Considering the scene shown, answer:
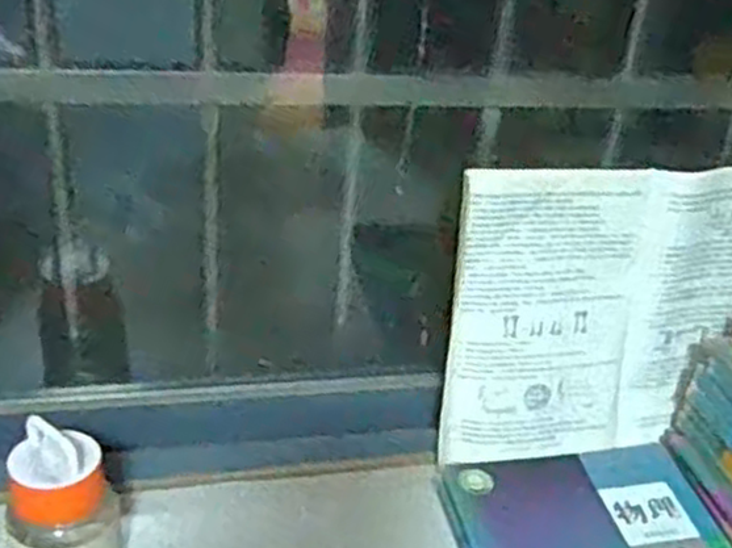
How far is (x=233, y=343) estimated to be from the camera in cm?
86.7

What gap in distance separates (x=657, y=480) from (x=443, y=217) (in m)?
0.304

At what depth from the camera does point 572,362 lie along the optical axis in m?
0.837

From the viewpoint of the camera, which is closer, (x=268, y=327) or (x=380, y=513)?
(x=380, y=513)

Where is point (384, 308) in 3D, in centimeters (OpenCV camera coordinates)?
(1.7, 3.2, 88.2)

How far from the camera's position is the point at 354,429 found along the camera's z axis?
0.850 meters

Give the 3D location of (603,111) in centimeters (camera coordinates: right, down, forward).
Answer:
(20.9, -14.3, 83.1)

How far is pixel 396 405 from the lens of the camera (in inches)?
33.94

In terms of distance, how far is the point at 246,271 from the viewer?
0.847m

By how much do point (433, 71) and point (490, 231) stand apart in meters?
0.140

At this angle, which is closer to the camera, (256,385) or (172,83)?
(172,83)

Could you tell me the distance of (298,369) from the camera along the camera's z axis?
880mm

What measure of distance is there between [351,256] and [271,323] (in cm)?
9.5

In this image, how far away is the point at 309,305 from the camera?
2.858ft

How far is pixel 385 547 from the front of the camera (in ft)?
2.449

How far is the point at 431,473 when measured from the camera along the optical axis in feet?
2.665

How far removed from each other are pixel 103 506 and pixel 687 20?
616 millimetres

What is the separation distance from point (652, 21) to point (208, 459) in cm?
53.4

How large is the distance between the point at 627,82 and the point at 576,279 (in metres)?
0.177

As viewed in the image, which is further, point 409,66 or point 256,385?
point 256,385

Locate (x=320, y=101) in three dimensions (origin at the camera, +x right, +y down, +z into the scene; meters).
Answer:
(-0.037, -0.141, 0.786)
